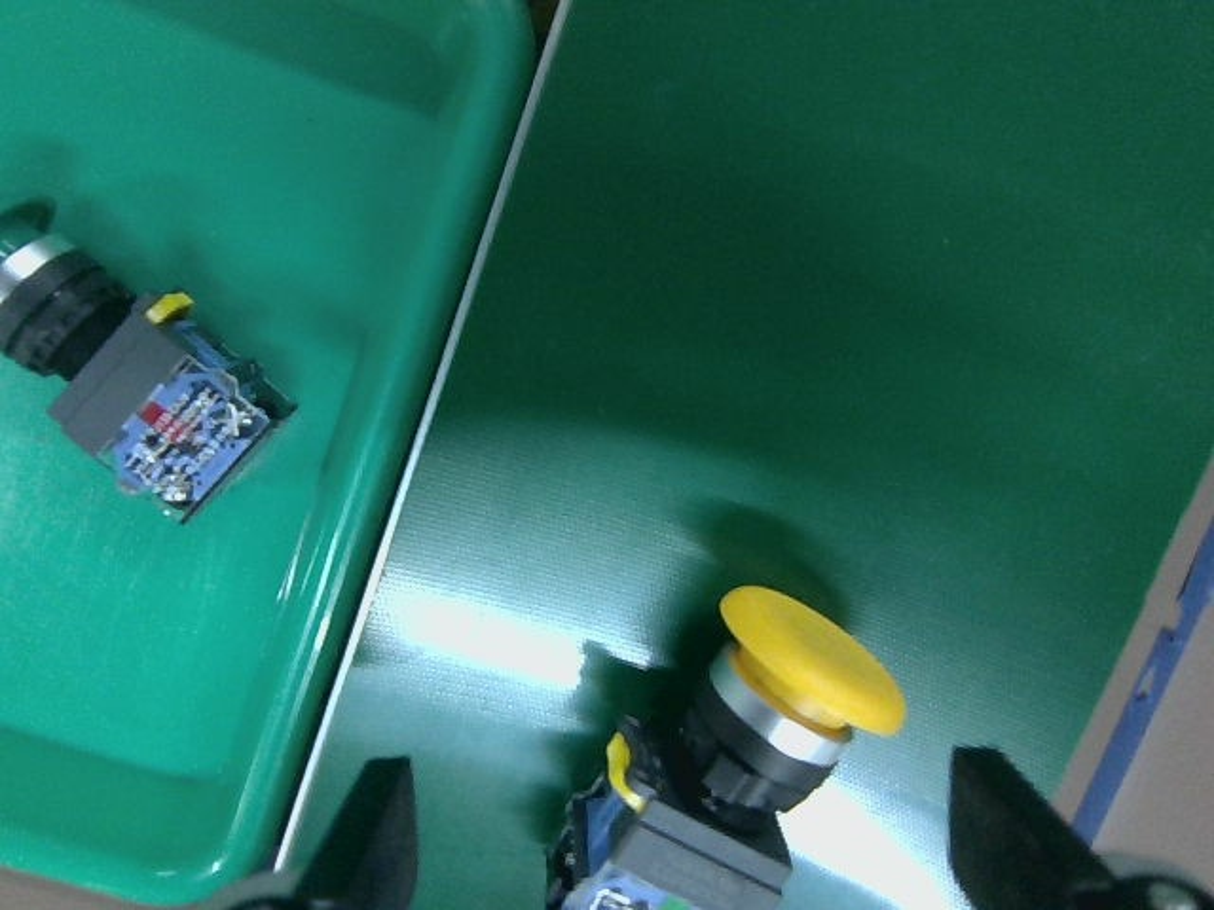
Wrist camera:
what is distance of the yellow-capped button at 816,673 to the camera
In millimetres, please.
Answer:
It's 154 millimetres away.
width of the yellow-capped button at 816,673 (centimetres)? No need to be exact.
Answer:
roughly 2 centimetres
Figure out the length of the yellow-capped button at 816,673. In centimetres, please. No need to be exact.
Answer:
It measures roughly 4 centimetres.
